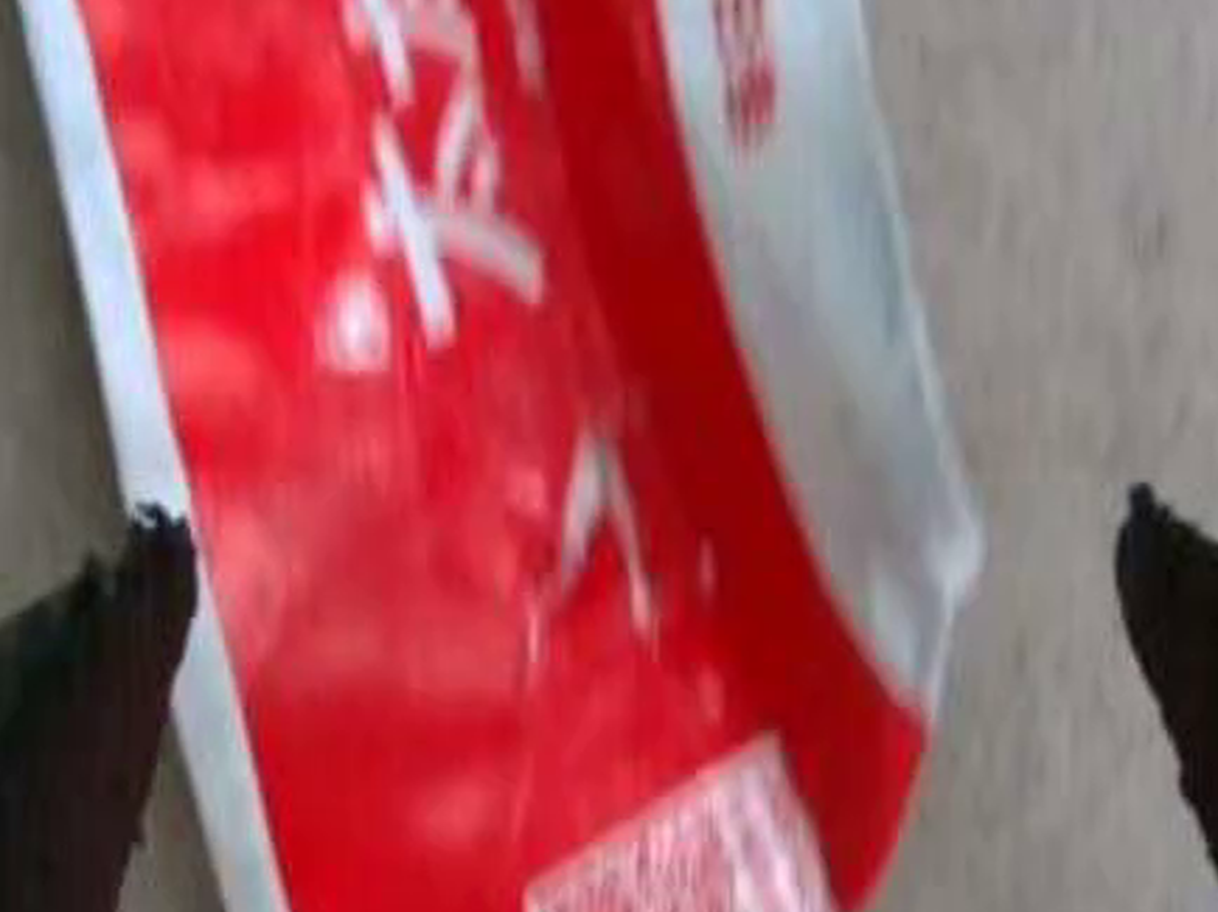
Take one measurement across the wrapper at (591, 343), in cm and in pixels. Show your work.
Physical span ≈ 9.6 cm
Edge pixels: (114, 448), (909, 274)
Span in the image = √((909 − 114)² + (448 − 274)²) = 814 px
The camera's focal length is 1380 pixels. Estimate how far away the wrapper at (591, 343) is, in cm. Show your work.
Distance from the camera = focal length × physical span / span in the image = 1380 × 9.6 / 814 = 16.3 cm
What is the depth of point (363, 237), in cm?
17.9
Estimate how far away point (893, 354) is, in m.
0.15
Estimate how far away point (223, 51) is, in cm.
17.5
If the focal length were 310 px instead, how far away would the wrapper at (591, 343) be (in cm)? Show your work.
Distance from the camera = focal length × physical span / span in the image = 310 × 9.6 / 814 = 3.7 cm
